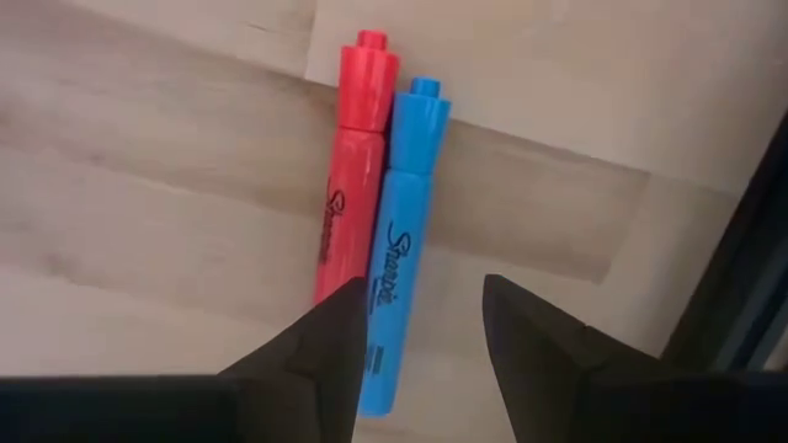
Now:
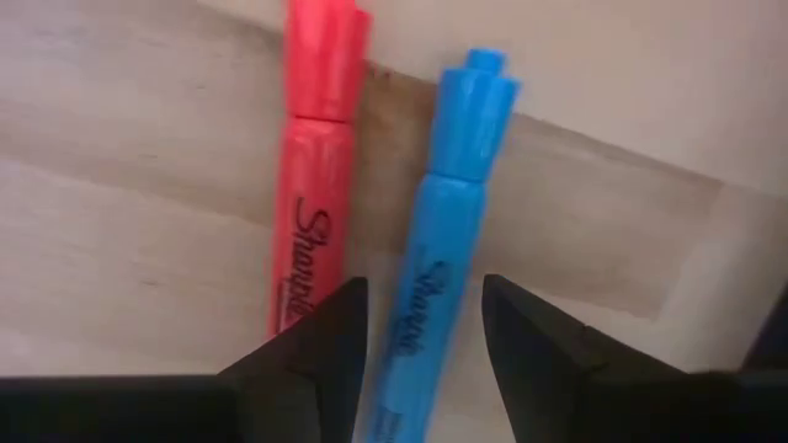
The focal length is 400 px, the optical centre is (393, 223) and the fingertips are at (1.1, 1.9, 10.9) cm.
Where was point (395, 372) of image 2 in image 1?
[378, 317]
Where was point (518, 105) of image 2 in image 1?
[458, 118]
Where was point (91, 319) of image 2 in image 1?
[180, 285]
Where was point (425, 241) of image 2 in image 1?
[392, 218]
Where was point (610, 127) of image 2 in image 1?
[546, 132]
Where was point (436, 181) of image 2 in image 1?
[396, 174]
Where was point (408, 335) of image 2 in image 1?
[384, 288]
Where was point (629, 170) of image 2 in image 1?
[566, 164]
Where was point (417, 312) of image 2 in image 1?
[390, 271]
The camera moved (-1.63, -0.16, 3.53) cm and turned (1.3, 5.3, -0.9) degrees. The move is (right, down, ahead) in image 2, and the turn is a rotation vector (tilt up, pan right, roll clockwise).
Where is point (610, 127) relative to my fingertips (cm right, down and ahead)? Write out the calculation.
Match in image 1: (546, 132)
Lens distortion: small
Corrected for the turn = (546, 132) rotated by (-1.3, -5.3, 0.9) degrees = (506, 146)
Disparity in x = 506 - 610 = -104 px
Pixels from centre = 506 - 393 = 113 px
Depth = (focal length × move right - pixels from centre × move ahead) / disparity = (400 × (-1.63) - 113 × 3.53) / (-104) = (-652 - 398.89) / (-104) = -1050.89 / (-104) = 10.1 cm
Right of the camera = (x - centre x) × depth / focal length = (610 - 393) × 10.1 / 400 = 5.5 cm
Down from the camera = (y - centre y) × depth / focal length = (127 - 223) × 10.1 / 400 = -2.4 cm
Offset = (right, down, depth) - fingertips = (5.5, -2.4, 10.1) - (1.1, 1.9, 10.9) = (4.4, -4.3, -0.8) cm
Between the fingers? no
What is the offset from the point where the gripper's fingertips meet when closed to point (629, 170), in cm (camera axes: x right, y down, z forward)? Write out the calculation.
Match in image 1: (566, 164)
Lens distortion: small
Corrected for the turn = (566, 164) rotated by (-1.3, -5.3, 0.9) degrees = (524, 177)
Disparity in x = 524 - 629 = -105 px
Pixels from centre = 524 - 393 = 131 px
Depth = (focal length × move right - pixels from centre × move ahead) / disparity = (400 × (-1.63) - 131 × 3.53) / (-105) = (-652 - 462.43) / (-105) = -1114.43 / (-105) = 10.6 cm
Right of the camera = (x - centre x) × depth / focal length = (629 - 393) × 10.6 / 400 = 6.3 cm
Down from the camera = (y - centre y) × depth / focal length = (170 - 223) × 10.6 / 400 = -1.4 cm
Offset = (right, down, depth) - fingertips = (6.3, -1.4, 10.6) - (1.1, 1.9, 10.9) = (5.2, -3.3, -0.3) cm
Between the fingers? no
